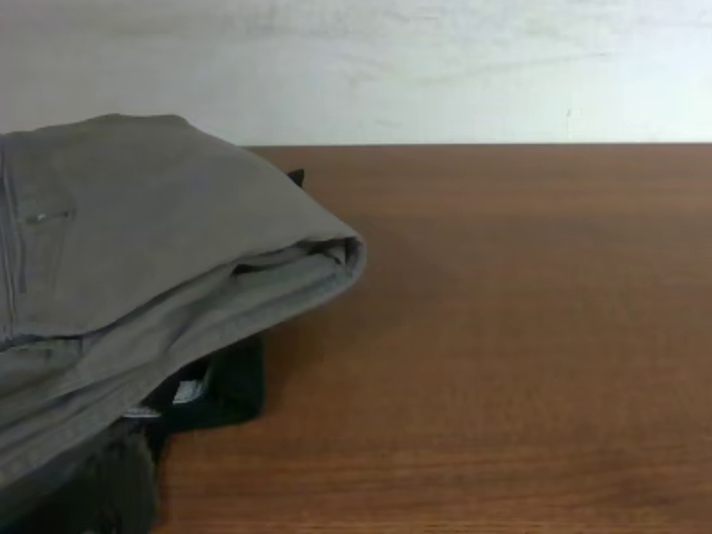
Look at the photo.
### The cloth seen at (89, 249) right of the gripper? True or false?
False.

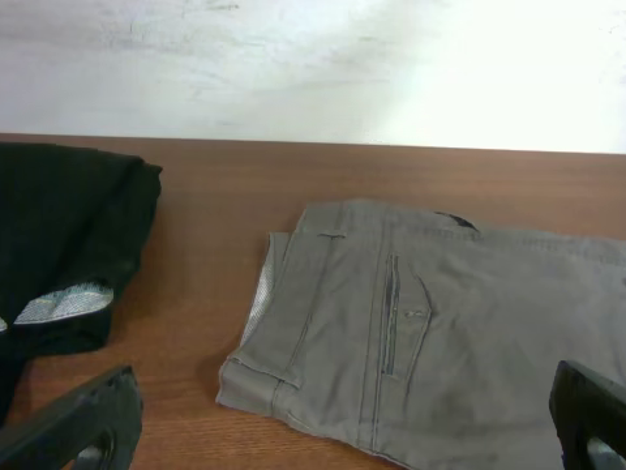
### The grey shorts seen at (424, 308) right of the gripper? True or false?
True.

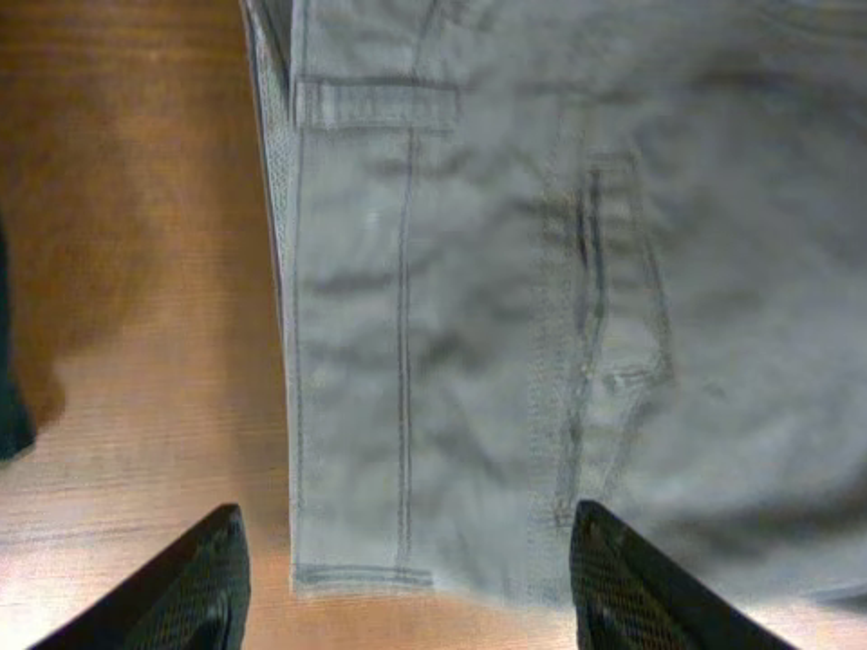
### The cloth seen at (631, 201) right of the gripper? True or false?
True.

